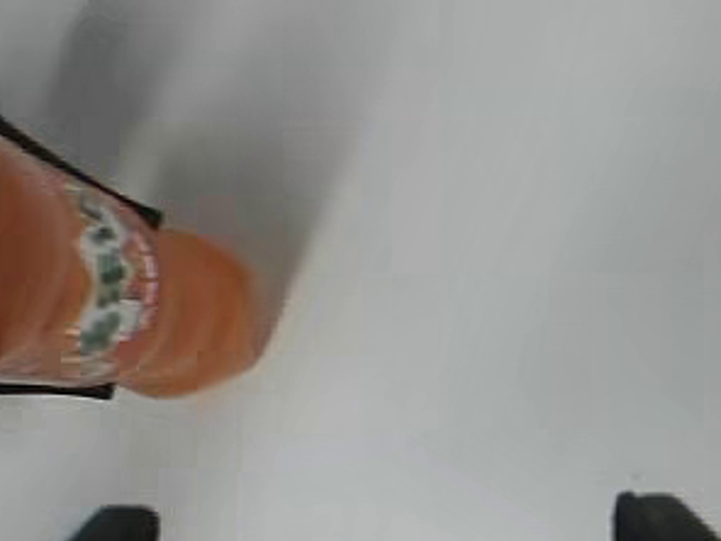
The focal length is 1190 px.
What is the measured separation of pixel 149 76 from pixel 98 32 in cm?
2.8

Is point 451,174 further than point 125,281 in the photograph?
Yes

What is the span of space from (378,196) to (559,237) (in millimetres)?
68

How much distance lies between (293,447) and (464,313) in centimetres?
8.0

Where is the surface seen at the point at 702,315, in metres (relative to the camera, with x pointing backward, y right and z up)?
(-0.413, 0.119, -0.016)

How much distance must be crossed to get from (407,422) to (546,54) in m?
0.143

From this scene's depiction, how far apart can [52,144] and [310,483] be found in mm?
167

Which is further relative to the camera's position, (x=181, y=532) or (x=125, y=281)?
(x=181, y=532)

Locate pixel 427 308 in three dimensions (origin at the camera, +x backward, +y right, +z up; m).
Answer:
(-0.434, 0.024, -0.014)

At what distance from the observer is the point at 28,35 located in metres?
0.483

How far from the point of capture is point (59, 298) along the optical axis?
0.283 meters

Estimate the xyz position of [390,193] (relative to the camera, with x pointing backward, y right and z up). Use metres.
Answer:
(-0.444, 0.011, 0.028)

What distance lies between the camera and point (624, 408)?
41.4cm

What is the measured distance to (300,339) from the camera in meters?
0.443

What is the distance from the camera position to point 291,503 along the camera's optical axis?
1.425ft

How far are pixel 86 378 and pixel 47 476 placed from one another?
0.471 feet

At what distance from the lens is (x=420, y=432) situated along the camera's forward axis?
1.404ft

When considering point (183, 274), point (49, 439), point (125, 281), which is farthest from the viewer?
point (49, 439)

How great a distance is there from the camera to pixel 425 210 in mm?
440

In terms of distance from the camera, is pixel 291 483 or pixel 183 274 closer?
pixel 183 274

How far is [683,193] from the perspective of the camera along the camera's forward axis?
421mm

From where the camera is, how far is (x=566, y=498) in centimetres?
41.4

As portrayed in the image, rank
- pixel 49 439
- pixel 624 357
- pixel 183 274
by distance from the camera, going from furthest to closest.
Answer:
pixel 49 439 → pixel 624 357 → pixel 183 274
